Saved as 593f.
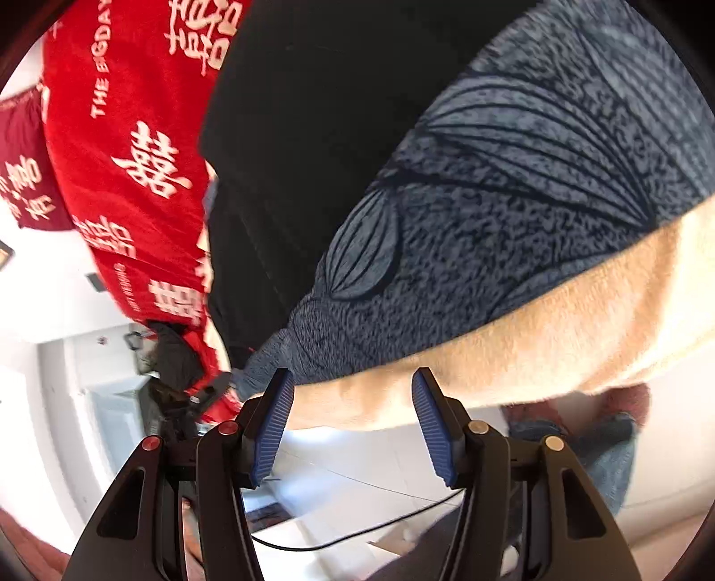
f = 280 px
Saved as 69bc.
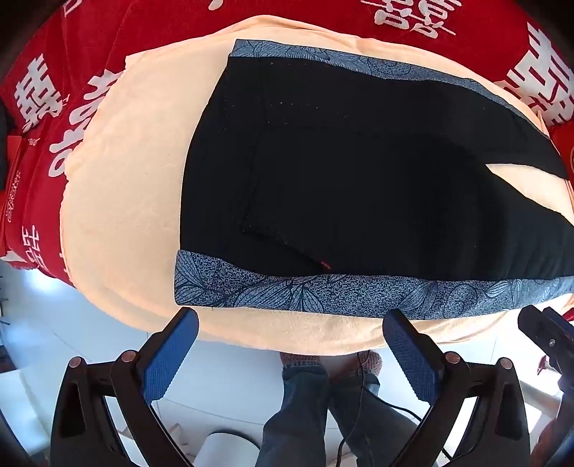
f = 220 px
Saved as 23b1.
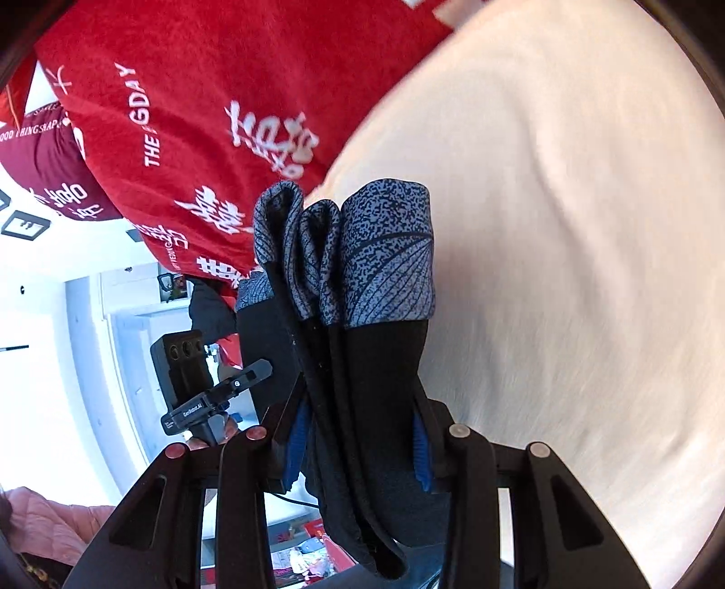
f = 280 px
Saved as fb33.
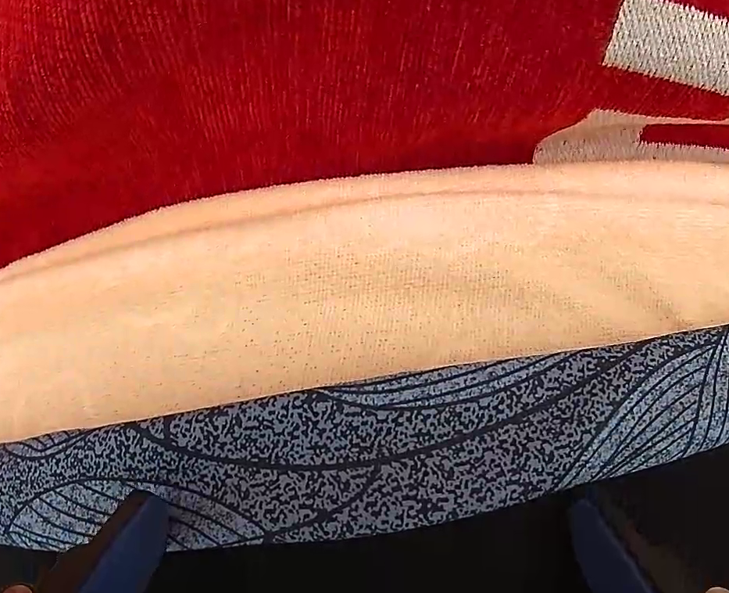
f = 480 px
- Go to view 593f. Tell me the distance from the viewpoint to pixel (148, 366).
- Approx. 2434 mm
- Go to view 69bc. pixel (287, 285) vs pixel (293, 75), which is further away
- Pixel (293, 75)
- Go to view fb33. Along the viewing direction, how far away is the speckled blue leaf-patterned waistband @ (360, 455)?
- Approx. 121 mm
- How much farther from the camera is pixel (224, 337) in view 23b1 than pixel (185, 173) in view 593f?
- 1168 mm
